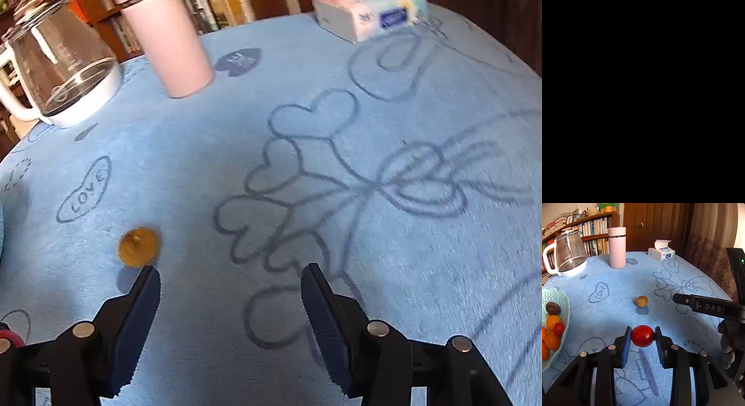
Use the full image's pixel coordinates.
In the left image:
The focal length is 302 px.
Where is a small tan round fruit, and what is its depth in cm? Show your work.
Position in the image: (138, 246)
Opposite edges: (134, 268), (142, 226)
Size in pixels = √((142 - 134)² + (268 - 226)²) = 43 px
True size ≈ 2.7 cm
Depth = focal length · true size / size in pixels = 302 · 2.7 / 43 = 19.0 cm
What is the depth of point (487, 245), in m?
0.117
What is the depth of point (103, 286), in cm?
18.7
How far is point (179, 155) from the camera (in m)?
0.253
